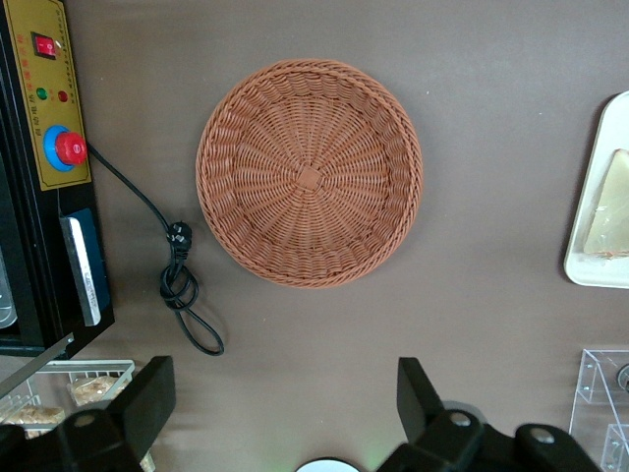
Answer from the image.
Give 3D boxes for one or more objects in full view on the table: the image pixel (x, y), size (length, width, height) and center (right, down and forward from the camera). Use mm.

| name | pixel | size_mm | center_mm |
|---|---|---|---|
| round wicker basket | [310, 175] | [283, 279, 60] | [-7, -76, 514] |

